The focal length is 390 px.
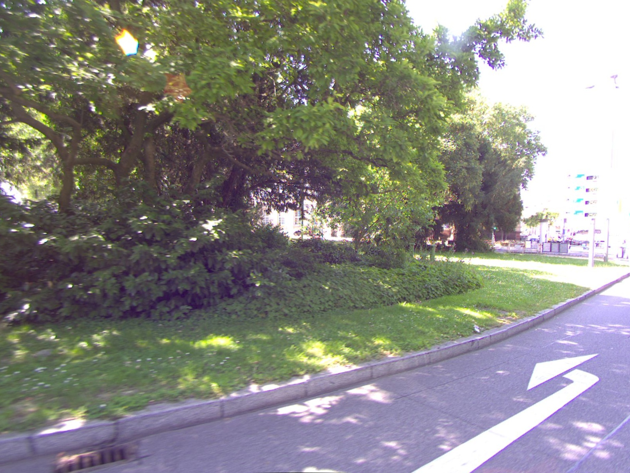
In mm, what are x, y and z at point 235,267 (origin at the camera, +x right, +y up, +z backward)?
(-1323, -491, -6391)

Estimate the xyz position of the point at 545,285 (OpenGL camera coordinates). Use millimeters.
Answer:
(6389, -1317, -10925)

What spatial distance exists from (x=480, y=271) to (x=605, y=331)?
264 inches

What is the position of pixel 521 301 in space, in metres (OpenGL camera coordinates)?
(4.41, -1.33, -8.42)

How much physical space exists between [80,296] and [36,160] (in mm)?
14335

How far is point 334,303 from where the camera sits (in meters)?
6.64

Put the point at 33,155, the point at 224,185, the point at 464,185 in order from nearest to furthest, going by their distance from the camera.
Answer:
the point at 224,185
the point at 33,155
the point at 464,185

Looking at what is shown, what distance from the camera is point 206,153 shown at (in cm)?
820

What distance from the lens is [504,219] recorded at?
27578mm

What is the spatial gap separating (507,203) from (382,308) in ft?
91.0

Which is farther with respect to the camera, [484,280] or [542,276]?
[542,276]

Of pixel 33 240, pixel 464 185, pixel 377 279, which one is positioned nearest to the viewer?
pixel 33 240

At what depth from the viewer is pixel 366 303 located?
6988mm

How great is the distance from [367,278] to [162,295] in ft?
12.6

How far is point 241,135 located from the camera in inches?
205

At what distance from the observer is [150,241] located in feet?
18.8

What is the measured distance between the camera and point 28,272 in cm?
570

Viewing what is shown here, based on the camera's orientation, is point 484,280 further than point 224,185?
No

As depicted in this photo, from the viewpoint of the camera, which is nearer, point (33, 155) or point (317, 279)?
point (317, 279)

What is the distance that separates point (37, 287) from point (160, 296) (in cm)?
158

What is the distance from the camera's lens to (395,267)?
373 inches

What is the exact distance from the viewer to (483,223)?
27640mm

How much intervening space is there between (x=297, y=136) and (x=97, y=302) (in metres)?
3.49
